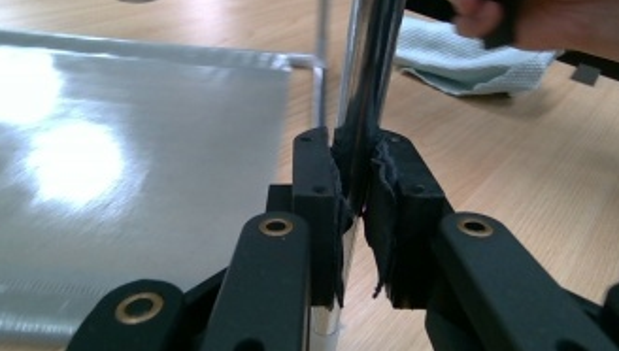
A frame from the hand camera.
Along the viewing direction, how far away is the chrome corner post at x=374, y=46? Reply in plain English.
It's roughly 8.0cm from the lens.
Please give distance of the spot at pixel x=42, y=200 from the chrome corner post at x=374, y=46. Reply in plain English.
Straight line: 20.5cm.
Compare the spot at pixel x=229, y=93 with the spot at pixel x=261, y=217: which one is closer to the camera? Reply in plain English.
the spot at pixel x=261, y=217
